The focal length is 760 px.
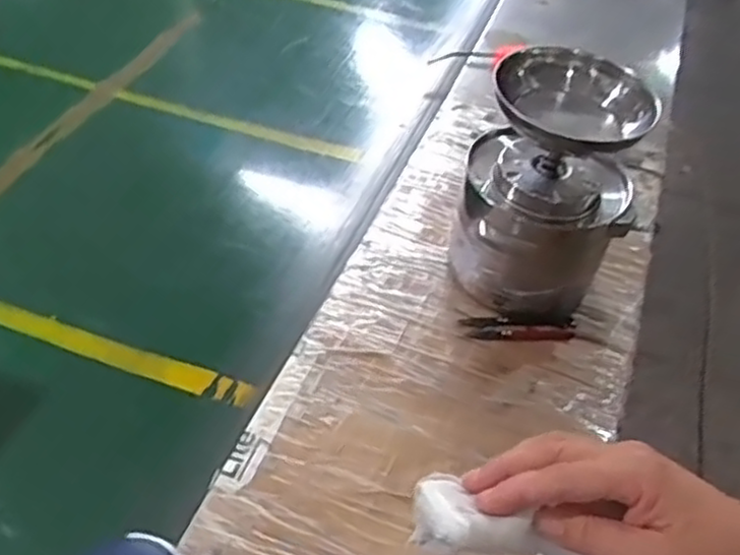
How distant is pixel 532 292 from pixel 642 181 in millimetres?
305

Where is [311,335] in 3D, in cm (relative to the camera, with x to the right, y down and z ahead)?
(-5.0, 5.0, 64.6)

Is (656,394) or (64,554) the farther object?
(656,394)

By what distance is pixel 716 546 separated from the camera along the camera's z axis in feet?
1.13

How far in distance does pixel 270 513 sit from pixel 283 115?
0.73 m

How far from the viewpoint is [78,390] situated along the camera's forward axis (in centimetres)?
62.7

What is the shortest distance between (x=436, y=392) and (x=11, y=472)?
0.33 m

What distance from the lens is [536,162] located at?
2.135 feet

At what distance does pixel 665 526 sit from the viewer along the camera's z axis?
354mm

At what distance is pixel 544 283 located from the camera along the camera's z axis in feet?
2.17

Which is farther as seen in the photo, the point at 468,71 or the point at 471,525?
the point at 468,71

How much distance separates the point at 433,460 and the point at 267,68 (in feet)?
2.83

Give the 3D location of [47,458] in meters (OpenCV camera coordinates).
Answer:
(-0.248, 0.139, 0.582)

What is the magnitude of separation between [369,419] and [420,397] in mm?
47

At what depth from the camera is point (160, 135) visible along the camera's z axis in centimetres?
90.1

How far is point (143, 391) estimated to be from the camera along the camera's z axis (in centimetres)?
63.3

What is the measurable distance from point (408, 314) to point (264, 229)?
0.722 ft

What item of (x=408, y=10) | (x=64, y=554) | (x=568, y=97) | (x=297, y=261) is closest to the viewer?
(x=64, y=554)

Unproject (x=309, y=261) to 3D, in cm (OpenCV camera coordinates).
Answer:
(-6.4, -1.7, 80.3)

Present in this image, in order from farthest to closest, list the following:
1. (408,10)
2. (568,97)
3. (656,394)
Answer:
(656,394), (408,10), (568,97)

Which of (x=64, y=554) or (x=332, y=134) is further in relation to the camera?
(x=332, y=134)

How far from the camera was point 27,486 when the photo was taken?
56.1 cm

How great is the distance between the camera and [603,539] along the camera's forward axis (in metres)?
0.36
